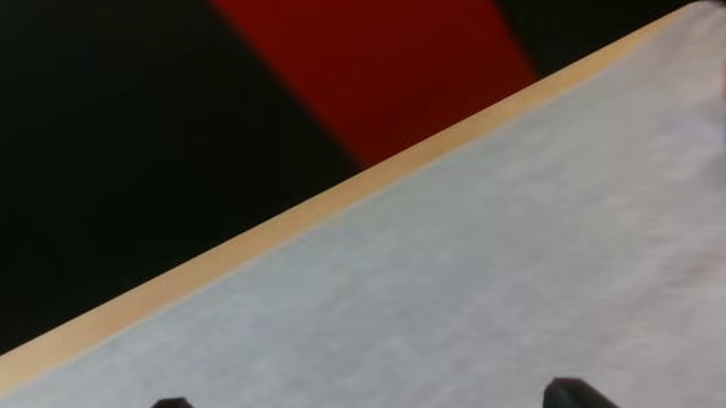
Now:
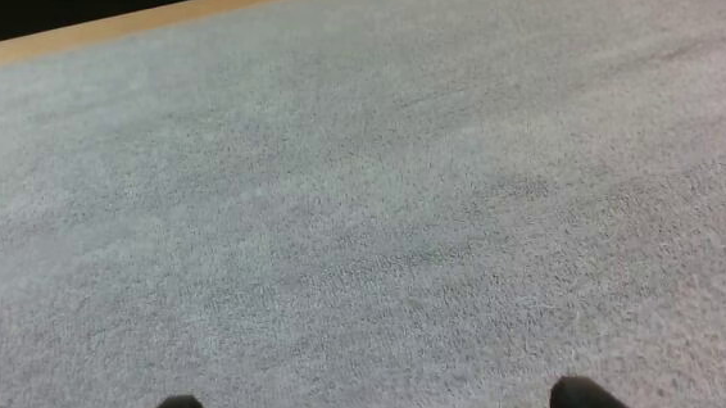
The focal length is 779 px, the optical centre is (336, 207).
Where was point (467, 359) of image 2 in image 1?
out of view
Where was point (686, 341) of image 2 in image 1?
out of view
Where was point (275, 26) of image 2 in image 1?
[260, 299]
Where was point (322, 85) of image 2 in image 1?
[328, 379]
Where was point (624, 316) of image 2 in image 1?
out of view
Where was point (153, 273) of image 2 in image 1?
out of view
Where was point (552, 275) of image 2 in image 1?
out of view
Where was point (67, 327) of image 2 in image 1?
out of view
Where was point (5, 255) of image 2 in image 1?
out of view
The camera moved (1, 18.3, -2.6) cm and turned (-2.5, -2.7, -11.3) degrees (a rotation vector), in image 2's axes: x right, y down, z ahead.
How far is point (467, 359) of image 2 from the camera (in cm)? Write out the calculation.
Same point in image 1: out of view, so can't triangulate
Depth by eye ≈ 38.0 cm
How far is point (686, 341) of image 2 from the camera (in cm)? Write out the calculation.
Same point in image 1: out of view, so can't triangulate
Depth by eye ≈ 37.8 cm
